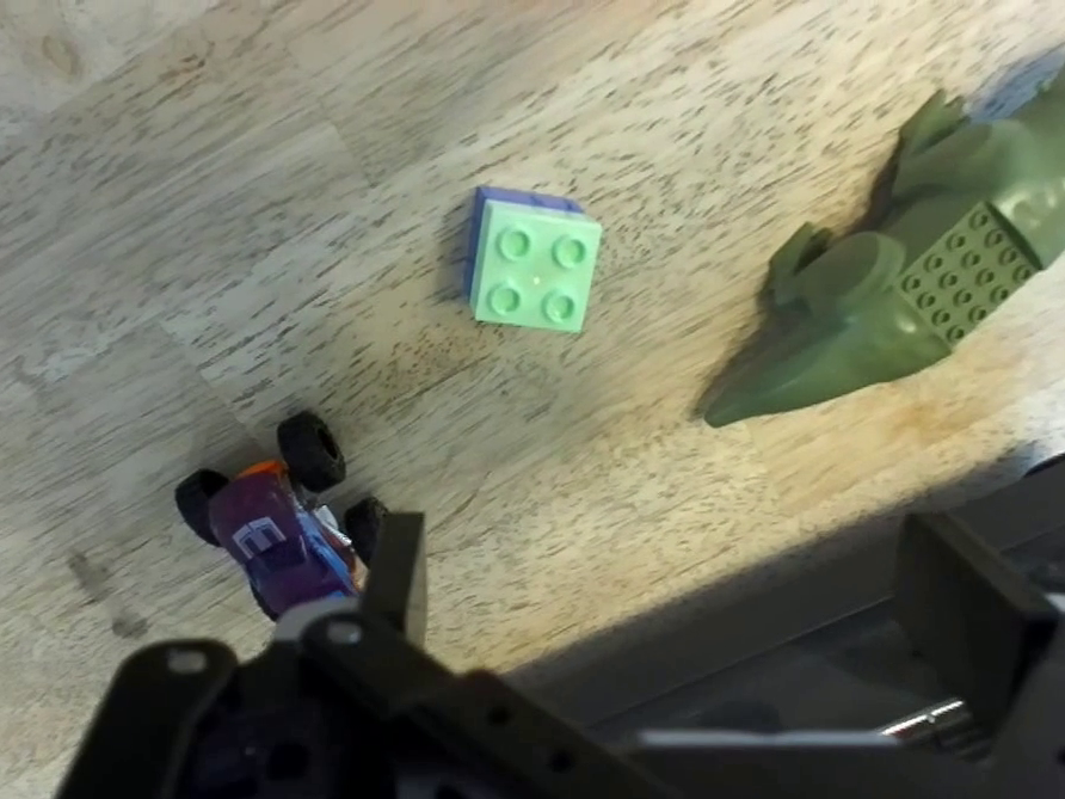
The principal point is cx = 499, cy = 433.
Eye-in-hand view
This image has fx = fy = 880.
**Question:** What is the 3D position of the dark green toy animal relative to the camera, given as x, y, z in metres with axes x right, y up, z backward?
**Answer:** (0.113, 0.042, -0.247)

